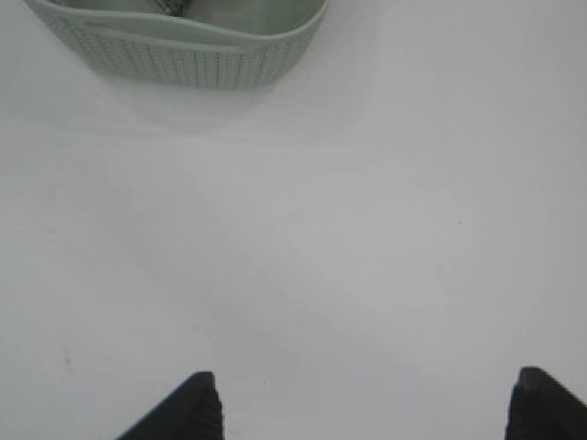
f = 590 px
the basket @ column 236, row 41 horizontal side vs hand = left
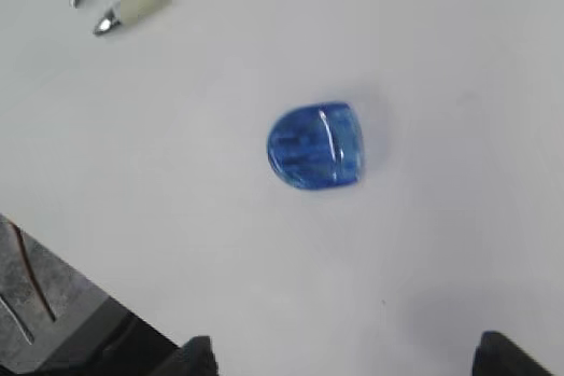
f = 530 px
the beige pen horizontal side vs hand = left
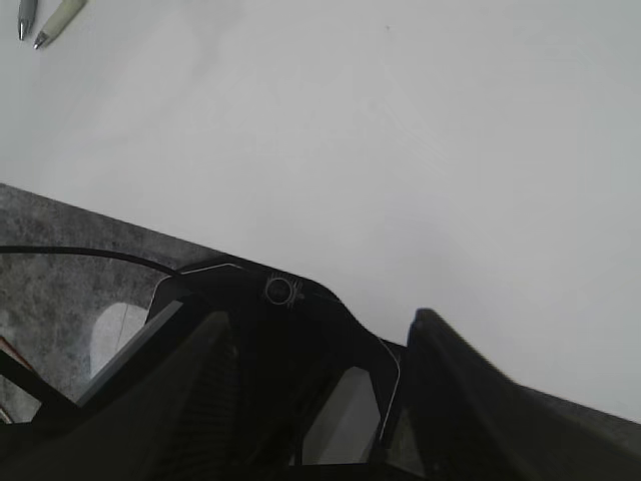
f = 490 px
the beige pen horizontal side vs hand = left
